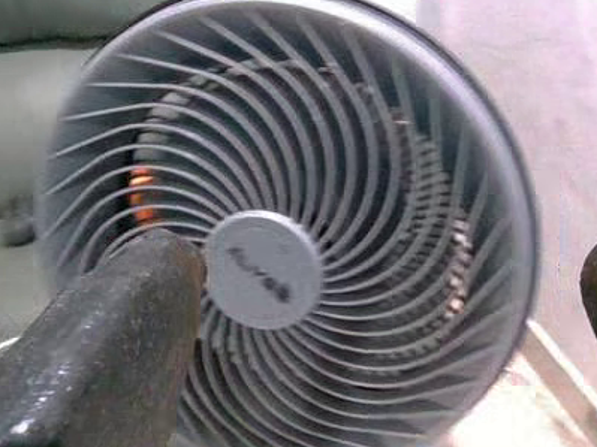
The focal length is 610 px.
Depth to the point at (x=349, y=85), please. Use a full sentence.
From the lens, the point at (x=349, y=85) is about 27.1 centimeters away.
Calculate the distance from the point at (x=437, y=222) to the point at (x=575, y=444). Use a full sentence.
In the real scene, the point at (x=437, y=222) and the point at (x=575, y=444) are separated by 89.9 centimeters, point to point.
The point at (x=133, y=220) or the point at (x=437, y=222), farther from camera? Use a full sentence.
Ranking the point at (x=133, y=220) and the point at (x=437, y=222) by depth, the farther comes out as the point at (x=133, y=220).
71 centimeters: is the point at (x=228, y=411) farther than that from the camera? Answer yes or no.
No
